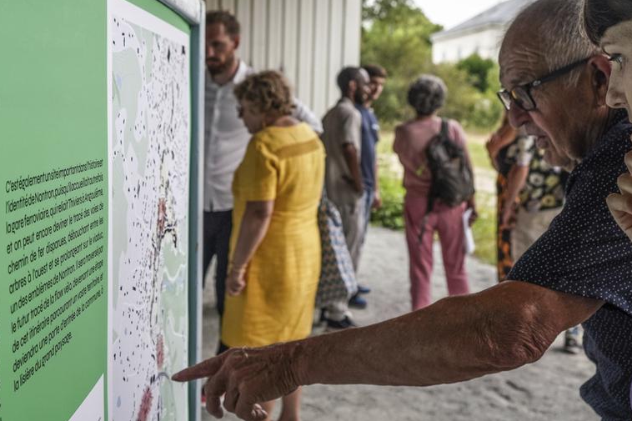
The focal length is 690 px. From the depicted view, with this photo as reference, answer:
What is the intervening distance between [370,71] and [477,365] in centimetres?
445

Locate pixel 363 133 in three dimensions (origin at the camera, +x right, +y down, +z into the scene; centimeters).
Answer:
(32, -54, 494)

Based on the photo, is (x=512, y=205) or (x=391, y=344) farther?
(x=512, y=205)

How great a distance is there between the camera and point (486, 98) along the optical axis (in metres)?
18.4

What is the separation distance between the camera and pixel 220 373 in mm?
1219

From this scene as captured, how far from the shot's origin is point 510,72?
5.05 ft

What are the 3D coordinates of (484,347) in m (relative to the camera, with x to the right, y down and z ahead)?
(0.27, 0.23, 1.18)

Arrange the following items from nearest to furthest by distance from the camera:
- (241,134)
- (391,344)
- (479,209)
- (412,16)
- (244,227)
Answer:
(391,344), (244,227), (241,134), (479,209), (412,16)

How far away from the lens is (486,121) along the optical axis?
17922 millimetres

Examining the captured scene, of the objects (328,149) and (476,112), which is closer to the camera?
(328,149)

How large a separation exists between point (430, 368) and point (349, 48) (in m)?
7.40

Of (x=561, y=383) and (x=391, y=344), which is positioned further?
(x=561, y=383)

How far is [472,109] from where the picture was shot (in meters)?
18.7

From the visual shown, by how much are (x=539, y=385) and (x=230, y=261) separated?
2.09 meters

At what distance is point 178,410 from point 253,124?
5.69 feet

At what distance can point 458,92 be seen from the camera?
63.9ft

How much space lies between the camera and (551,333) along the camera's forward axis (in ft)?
3.99

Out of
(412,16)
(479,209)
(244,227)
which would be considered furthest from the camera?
(412,16)

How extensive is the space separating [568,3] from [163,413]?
3.83ft

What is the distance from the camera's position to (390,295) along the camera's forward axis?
589 cm

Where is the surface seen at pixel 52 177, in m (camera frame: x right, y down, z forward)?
(-0.28, -0.04, 0.72)

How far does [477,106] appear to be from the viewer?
60.3 feet

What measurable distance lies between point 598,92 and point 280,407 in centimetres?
271
